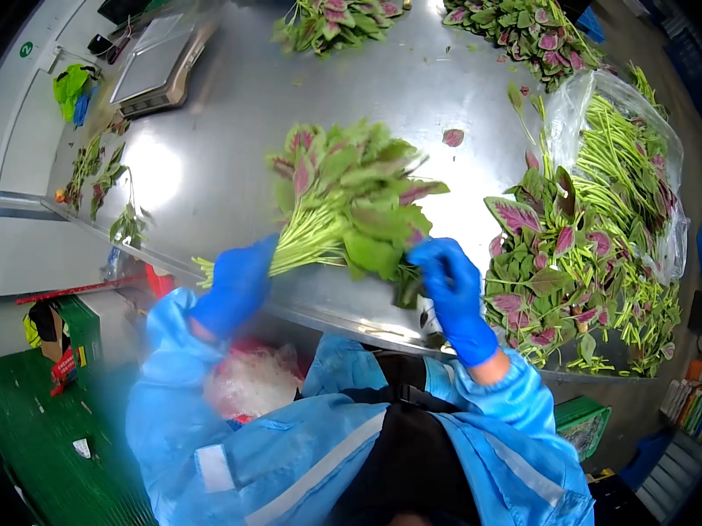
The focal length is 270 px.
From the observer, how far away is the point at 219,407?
1.00 m

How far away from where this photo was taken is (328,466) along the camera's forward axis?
0.594 feet

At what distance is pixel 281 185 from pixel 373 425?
0.45 metres

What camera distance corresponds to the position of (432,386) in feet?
1.24

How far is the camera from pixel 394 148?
404 mm

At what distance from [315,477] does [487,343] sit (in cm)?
24.7

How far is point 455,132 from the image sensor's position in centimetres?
49.6

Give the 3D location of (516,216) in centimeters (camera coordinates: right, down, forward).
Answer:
(33.7, -9.4, 47.2)

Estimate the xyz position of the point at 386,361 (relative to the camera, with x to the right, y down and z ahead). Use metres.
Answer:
(0.060, 0.166, 0.432)

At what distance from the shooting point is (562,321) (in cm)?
46.2

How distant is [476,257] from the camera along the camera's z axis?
506 mm

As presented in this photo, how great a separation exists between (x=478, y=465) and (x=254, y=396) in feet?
3.35

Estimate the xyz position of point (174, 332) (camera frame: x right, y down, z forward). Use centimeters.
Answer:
(-21.2, 8.5, 26.8)

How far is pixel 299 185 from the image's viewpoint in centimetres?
40.8

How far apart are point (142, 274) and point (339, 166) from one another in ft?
4.69

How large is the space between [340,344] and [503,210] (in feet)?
1.44

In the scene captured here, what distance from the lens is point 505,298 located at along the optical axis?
465 millimetres
